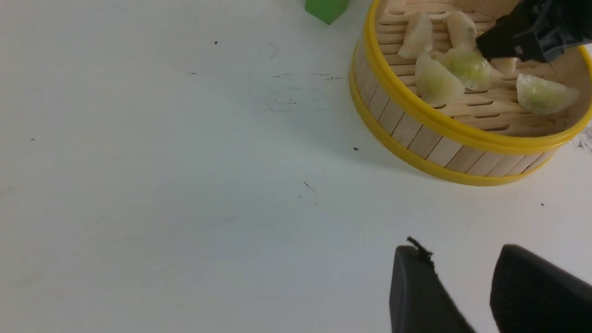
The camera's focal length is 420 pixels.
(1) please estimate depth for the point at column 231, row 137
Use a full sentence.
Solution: From the lens, the point at column 231, row 137 is about 37.1 cm away.
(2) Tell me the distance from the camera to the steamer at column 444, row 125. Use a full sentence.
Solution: Seen from the camera, the steamer at column 444, row 125 lies at a depth of 34.2 cm.
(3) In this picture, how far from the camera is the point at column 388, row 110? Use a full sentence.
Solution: By my estimate, the point at column 388, row 110 is 37.2 cm from the camera.
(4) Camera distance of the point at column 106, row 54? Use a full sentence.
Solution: The range from the camera to the point at column 106, row 54 is 39.8 cm.
